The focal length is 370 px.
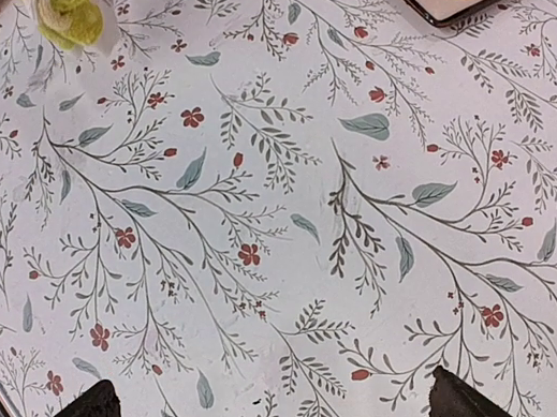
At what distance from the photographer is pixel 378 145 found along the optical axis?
23.1 cm

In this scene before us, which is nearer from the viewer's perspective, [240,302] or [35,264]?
[240,302]

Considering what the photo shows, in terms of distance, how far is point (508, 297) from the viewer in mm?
203

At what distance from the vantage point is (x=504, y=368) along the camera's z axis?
0.193 meters

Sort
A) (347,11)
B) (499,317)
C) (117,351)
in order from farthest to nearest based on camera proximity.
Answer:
(347,11) > (117,351) > (499,317)

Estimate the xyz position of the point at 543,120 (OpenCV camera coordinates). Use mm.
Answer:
(201, -67, 222)

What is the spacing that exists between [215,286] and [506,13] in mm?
321

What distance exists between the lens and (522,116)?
224mm

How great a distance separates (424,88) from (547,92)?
0.363ft

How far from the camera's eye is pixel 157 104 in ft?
0.832

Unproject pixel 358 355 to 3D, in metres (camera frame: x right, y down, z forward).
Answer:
(0.049, 0.089, 0.207)

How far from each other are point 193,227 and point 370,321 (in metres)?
0.126

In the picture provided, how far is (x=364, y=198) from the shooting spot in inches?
8.86

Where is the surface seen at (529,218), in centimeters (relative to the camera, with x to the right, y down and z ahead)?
(17.2, 0.6, 21.0)

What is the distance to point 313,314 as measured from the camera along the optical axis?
215 millimetres

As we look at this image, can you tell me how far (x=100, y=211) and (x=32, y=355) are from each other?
13.1 centimetres

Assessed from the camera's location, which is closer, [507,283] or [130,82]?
[507,283]

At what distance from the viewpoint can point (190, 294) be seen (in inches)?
8.83

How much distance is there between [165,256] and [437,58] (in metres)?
0.240

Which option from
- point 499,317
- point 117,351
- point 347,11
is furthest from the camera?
point 347,11

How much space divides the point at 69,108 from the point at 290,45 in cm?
18.7

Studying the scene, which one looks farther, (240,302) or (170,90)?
(170,90)

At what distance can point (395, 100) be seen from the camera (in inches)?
9.28
